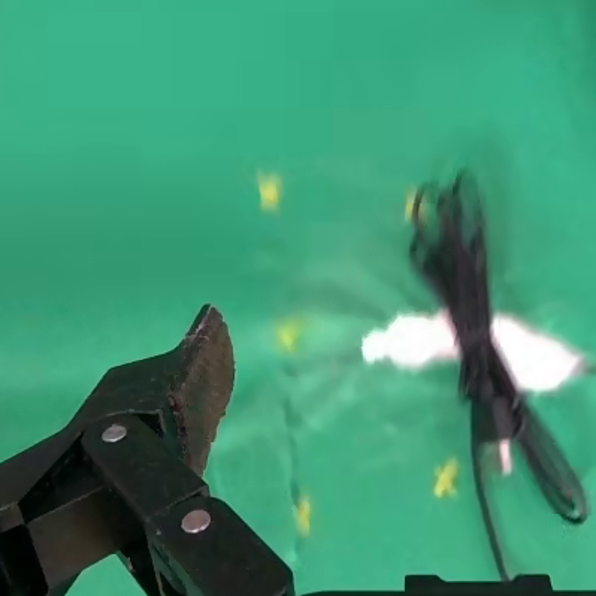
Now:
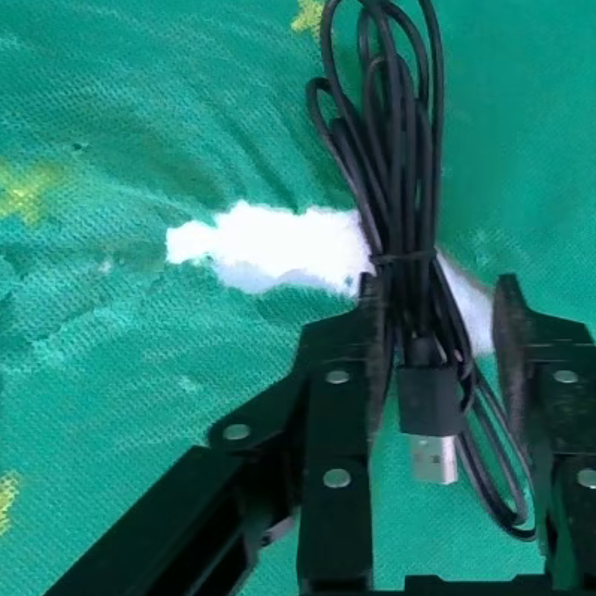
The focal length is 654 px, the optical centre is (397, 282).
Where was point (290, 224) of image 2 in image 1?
[428, 323]
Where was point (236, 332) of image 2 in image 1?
[409, 394]
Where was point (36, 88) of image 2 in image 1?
[282, 279]
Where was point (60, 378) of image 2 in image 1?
[323, 435]
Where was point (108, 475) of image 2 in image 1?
[359, 488]
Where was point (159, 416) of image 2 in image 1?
[379, 449]
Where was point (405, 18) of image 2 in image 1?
[468, 193]
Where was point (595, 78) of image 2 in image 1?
[592, 196]
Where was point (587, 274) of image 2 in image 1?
out of view
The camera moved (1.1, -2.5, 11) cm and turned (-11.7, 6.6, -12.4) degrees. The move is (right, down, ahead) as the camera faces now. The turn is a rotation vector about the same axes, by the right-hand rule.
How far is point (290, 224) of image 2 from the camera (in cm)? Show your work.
In image 1: (428, 323)
Lens distortion: small
Without the rotation = (428, 323) rotated by (11.7, -6.6, 12.4) degrees = (358, 187)
Disparity in x = 358 - 290 = 68 px
Pixels from centre = 358 - 397 = -39 px
Depth = (focal length * move right - pixels from centre * move ahead) / disparity = (654 * 1.1 - (-39) * 11) / 68 = (719.4 - (-429)) / 68 = 1148.4 / 68 = 16.9 cm
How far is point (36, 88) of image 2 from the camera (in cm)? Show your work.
In image 1: (282, 279)
Lens distortion: small
Without the rotation = (282, 279) rotated by (11.7, -6.6, 12.4) degrees = (217, 108)
Disparity in x = 217 - 36 = 181 px
Pixels from centre = 217 - 397 = -180 px
Depth = (focal length * move right - pixels from centre * move ahead) / disparity = (654 * 1.1 - (-180) * 11) / 181 = (719.4 - (-1980)) / 181 = 2699.4 / 181 = 14.9 cm
